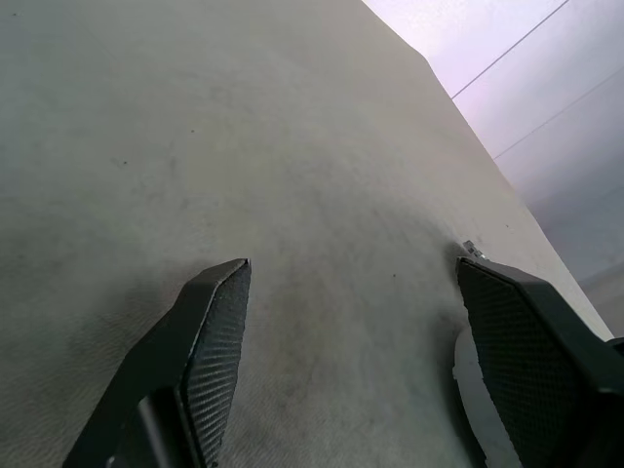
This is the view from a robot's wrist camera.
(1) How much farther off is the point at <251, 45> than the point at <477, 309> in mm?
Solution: 111 mm.
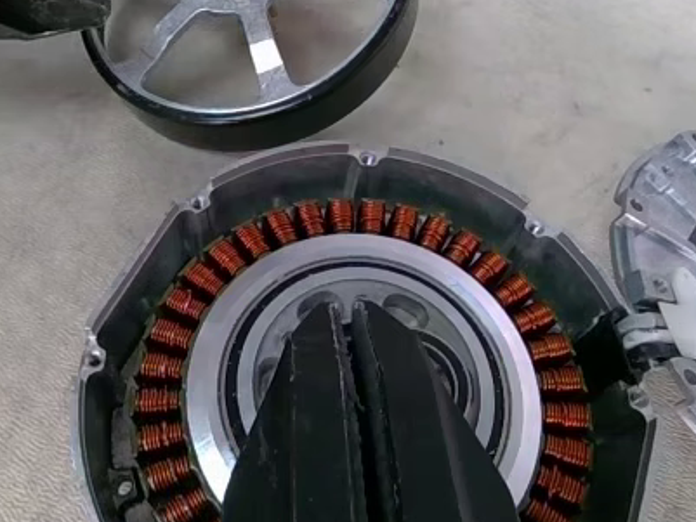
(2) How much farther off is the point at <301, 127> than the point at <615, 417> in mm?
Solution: 38 mm.
